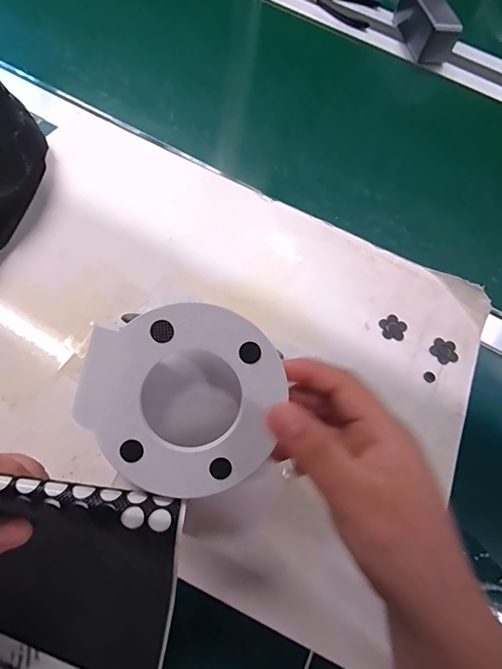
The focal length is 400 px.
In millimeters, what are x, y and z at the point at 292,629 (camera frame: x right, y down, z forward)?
(27, 193, 265)

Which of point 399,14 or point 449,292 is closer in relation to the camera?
point 449,292

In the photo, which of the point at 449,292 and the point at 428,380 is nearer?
the point at 428,380

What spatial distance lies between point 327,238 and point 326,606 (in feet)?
1.048

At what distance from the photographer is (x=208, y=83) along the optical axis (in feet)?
2.916

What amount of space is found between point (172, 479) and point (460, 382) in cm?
28.7

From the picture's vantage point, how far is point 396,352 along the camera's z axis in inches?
14.63

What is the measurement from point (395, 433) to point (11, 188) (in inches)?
15.06

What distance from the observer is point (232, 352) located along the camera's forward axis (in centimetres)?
19.2

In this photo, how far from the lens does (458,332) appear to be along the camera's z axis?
0.389 m

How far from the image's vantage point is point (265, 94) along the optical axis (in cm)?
84.6

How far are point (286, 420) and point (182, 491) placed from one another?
6.4cm

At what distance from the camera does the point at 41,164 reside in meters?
0.387

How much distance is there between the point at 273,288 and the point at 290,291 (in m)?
0.017

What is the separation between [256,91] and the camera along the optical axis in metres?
0.849

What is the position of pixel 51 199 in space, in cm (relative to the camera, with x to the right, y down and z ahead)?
(-19.3, -13.1, 38.4)

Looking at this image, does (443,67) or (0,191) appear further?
(443,67)

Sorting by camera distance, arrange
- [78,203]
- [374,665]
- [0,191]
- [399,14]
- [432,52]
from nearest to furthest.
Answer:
[374,665] → [0,191] → [78,203] → [432,52] → [399,14]

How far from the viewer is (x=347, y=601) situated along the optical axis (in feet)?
0.892

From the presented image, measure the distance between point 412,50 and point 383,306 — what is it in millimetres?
520

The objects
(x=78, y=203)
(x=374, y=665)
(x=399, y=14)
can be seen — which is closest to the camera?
(x=374, y=665)

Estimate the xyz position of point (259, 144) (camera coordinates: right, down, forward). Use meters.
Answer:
(0.019, -0.438, 0.914)

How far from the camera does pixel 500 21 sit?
3.014 feet
